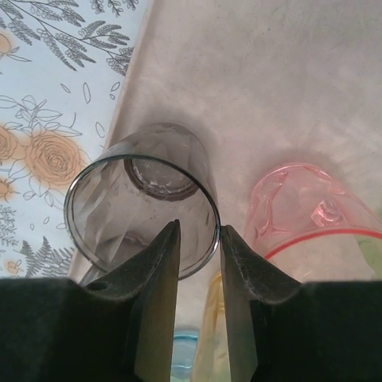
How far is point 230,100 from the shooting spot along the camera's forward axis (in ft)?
0.626

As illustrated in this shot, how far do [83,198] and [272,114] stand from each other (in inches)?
4.77

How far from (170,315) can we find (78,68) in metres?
0.158

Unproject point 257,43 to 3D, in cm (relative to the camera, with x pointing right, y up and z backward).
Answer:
(3.8, 8.3, -17.4)

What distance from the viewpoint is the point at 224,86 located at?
0.614 ft

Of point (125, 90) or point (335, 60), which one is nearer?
point (335, 60)

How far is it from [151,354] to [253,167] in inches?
6.21

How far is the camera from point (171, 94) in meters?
0.193

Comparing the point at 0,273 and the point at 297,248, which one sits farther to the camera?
the point at 0,273

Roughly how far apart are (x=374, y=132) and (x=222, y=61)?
10.5 centimetres

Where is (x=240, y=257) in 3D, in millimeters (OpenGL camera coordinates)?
(16, -21, -98)

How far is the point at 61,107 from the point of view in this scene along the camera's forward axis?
207 millimetres

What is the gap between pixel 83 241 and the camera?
0.510 ft

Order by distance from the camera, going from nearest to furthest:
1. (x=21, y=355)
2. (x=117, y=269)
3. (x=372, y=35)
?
(x=21, y=355)
(x=117, y=269)
(x=372, y=35)

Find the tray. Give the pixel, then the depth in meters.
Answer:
(306, 87), 0.183 meters

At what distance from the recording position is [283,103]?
188 mm

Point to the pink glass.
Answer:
(318, 215)

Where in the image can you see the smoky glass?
[130, 203]

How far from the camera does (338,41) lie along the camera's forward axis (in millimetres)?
170

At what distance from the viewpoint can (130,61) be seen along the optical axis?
18.9 cm
